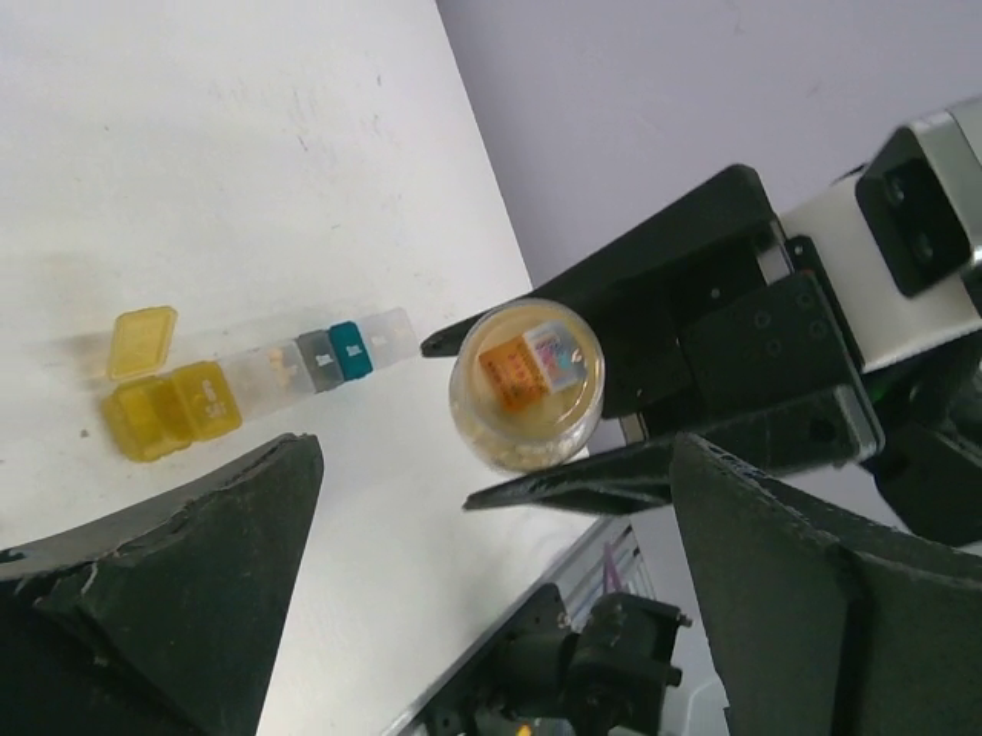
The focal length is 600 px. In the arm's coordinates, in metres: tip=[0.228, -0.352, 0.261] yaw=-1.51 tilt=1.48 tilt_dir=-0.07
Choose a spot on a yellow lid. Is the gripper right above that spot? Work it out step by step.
Yellow lid: at (144, 330)
Spot straight below the gripper: (72, 566)
Offset right in the image: about -0.022 m, ignoring height (the point only appears right of the landing spot because of the viewpoint)
Offset up in the image: about 0.101 m
Image right, in the arm's axes = (cos(yaw), sin(yaw)) = (cos(-1.51), sin(-1.51)) = (0.061, -0.998)
Image up, in the arm's axes = (-sin(yaw), cos(yaw)) = (0.998, 0.061)
Move = offset right * image right + offset up * image up = -0.022 * (0.061, -0.998) + 0.101 * (0.998, 0.061) = (0.099, 0.028) m
Goal = tip + move = (0.228, -0.352) + (0.099, 0.028) = (0.327, -0.324) m
Length of the move = sqrt(0.099^2 + 0.028^2) = 0.103 m
Lined up (within 0.02 m)? 0.103 >= 0.02, so no
